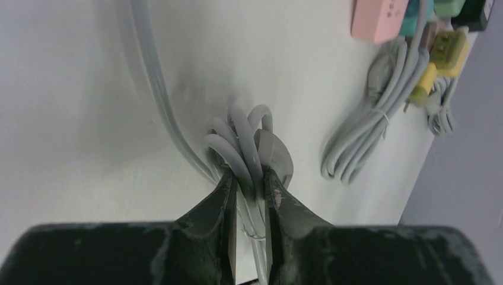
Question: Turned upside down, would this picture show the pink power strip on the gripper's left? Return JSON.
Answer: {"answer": "yes"}

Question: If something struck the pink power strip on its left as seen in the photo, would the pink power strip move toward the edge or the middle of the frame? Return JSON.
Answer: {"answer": "the edge"}

